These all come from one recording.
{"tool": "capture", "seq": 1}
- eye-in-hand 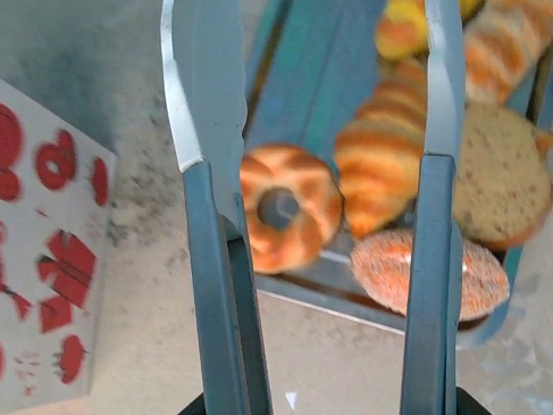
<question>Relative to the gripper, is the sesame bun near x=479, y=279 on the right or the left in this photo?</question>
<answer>right</answer>
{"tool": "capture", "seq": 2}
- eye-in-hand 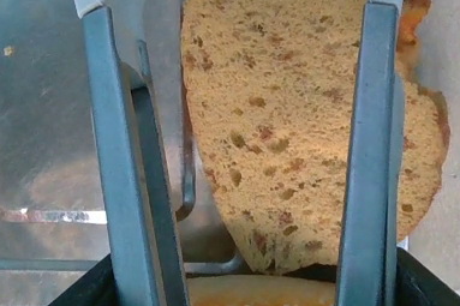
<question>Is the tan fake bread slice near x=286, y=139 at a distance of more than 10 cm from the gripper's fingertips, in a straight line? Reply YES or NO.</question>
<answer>NO</answer>
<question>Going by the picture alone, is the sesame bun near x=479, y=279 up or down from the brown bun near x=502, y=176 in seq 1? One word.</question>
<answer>down</answer>
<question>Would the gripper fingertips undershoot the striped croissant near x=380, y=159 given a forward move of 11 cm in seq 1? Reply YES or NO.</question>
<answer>YES</answer>
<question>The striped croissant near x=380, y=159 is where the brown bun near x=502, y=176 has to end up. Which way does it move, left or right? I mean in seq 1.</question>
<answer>left</answer>
